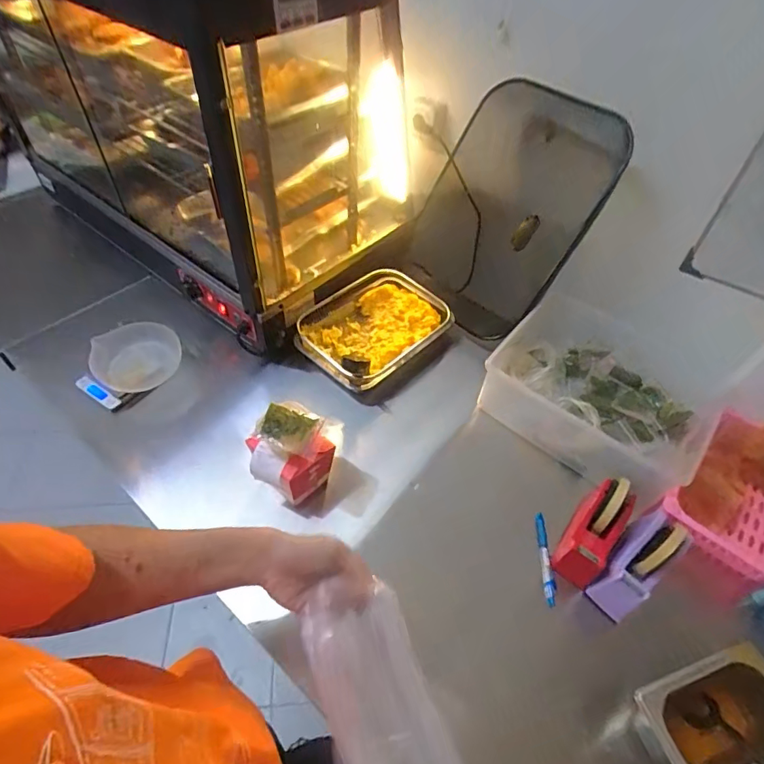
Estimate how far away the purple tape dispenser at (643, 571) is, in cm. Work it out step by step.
Endpoints: (671, 519), (602, 613)
Real size ≈ 16.6 cm
Apparent size = √((671 − 602)² + (613 − 519)²) = 117 px
Focal length ≈ 480 px
Depth = focal length × real size ÷ apparent size = 480 × 16.6 ÷ 117 = 68.1 cm
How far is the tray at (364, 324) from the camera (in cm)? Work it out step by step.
Endpoints: (319, 368), (426, 289)
Real size ≈ 27.6 cm
Apparent size = √((426 − 319)² + (368 − 289)²) = 133 px
Depth = focal length × real size ÷ apparent size = 480 × 27.6 ÷ 133 = 99.6 cm
